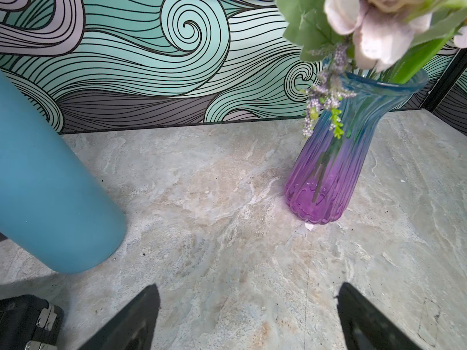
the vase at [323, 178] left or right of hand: Right.
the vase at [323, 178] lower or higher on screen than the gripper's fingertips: Higher.
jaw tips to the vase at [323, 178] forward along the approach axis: 18 cm.
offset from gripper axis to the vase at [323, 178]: 10 cm to the right, 3 cm down.
